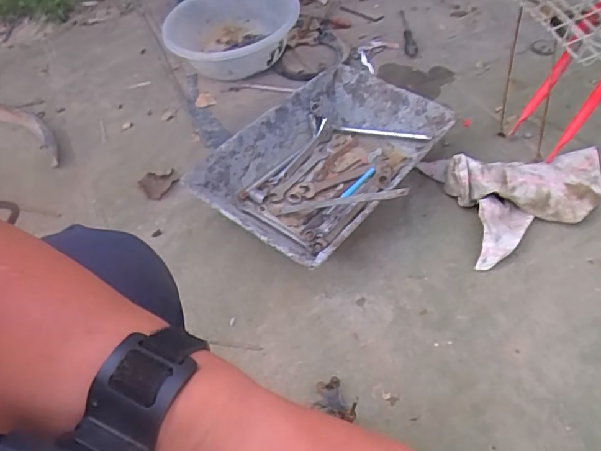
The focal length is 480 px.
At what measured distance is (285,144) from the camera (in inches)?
38.39

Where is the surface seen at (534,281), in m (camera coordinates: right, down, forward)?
(0.384, 0.091, 0.791)

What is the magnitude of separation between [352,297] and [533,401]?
0.301 meters

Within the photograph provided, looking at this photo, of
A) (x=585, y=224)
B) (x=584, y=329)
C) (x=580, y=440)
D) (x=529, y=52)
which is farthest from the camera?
(x=529, y=52)

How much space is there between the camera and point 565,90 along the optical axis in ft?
3.291

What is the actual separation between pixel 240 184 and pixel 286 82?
1.102 feet

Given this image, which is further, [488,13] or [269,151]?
[488,13]

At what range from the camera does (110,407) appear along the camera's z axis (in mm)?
211

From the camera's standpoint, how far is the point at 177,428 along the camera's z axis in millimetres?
208

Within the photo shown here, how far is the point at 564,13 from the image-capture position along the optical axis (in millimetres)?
687

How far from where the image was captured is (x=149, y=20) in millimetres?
1357

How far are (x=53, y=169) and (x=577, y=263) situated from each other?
1044 millimetres

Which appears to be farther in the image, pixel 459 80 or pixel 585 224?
pixel 459 80

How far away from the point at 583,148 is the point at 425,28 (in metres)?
0.487

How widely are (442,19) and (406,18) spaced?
0.093 meters

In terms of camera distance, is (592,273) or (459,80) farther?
(459,80)

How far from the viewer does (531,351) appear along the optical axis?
0.726 m

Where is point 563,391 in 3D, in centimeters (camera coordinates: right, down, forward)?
(37.4, 23.6, 68.6)

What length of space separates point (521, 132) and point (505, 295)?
1.211ft

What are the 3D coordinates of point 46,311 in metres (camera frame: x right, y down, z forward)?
(-0.123, 0.042, 0.234)

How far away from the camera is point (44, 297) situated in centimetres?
23.8

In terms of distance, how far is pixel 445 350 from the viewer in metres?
0.742

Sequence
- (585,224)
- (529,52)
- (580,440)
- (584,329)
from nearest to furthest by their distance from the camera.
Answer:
(580,440), (584,329), (585,224), (529,52)
